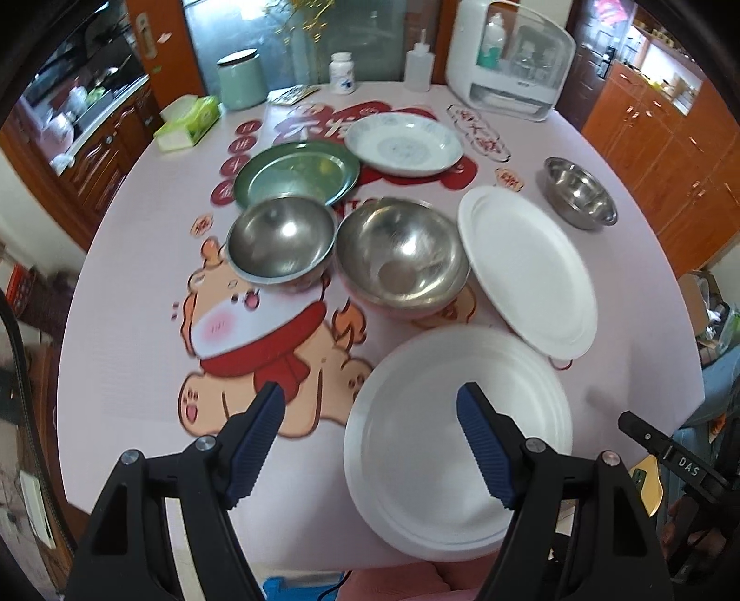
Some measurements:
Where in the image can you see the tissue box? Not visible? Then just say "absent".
(188,122)
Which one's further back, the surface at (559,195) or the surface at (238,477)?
The surface at (559,195)
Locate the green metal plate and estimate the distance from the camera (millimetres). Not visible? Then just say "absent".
(297,173), 369 millimetres
